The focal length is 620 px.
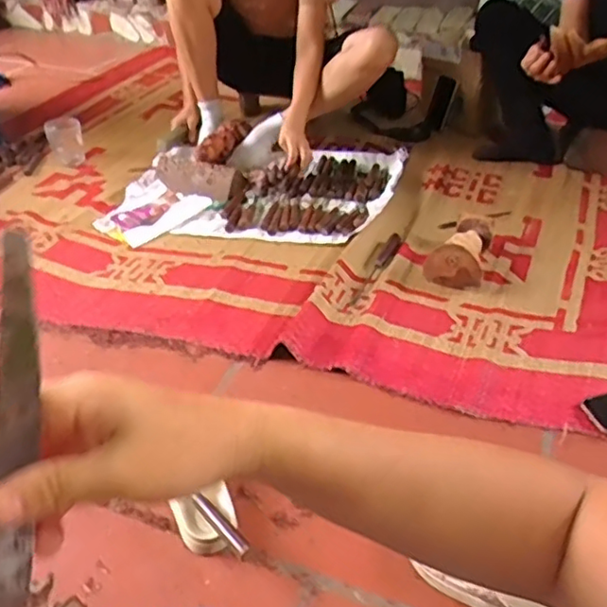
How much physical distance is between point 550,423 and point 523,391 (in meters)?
0.068

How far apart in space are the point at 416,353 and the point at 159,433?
83.3 centimetres

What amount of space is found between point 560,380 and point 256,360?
1.658ft

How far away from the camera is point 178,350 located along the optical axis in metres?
1.089

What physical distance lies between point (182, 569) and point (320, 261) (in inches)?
27.56

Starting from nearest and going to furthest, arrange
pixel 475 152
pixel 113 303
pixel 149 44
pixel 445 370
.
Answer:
pixel 445 370
pixel 113 303
pixel 475 152
pixel 149 44

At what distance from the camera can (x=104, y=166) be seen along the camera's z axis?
166.7 centimetres

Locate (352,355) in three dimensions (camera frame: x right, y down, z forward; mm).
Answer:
(82, 89, 1037)

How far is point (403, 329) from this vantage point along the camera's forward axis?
44.17 inches

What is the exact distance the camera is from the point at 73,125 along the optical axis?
5.381 ft

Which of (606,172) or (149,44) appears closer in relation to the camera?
(606,172)

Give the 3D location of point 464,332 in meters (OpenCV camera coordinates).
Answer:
(0.290, 0.052, 1.103)

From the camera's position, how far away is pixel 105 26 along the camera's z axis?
2.494 metres

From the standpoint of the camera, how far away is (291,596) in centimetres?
74.2

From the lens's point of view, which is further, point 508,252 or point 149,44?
point 149,44

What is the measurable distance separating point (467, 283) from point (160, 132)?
1076mm

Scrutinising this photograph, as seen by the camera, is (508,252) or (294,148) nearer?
(508,252)

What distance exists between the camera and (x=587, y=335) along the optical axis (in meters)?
1.068

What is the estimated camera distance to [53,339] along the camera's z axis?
3.521 feet

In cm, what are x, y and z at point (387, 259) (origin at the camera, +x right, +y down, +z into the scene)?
(17.6, -9.1, 130.0)

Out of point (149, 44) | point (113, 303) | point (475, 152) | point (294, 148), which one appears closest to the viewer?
point (113, 303)

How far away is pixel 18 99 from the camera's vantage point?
2.050 meters

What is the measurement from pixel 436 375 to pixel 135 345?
0.522 meters
